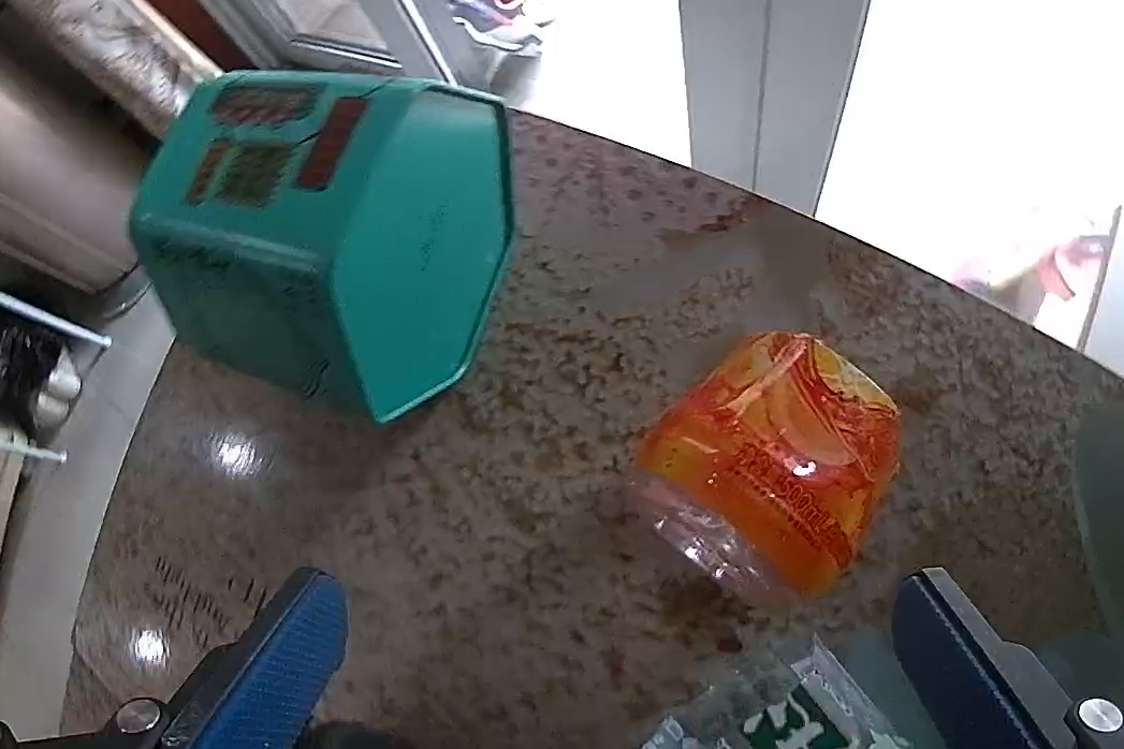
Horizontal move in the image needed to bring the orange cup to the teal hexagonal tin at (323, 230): left.
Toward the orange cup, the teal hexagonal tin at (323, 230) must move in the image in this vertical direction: down.
